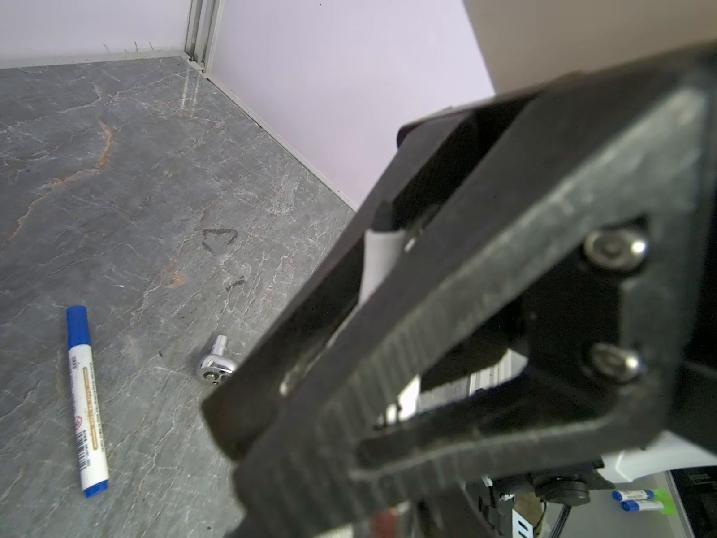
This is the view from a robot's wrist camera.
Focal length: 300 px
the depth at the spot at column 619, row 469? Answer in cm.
About 28.7cm.
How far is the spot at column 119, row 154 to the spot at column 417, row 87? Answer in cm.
Looks like 42.9cm.
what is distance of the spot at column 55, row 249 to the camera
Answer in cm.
The spot at column 55, row 249 sits about 27.5cm away.
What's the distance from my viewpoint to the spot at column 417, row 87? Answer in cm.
Approximately 48.6cm.
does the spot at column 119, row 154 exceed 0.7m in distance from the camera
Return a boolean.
False
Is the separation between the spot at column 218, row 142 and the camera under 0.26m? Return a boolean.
False
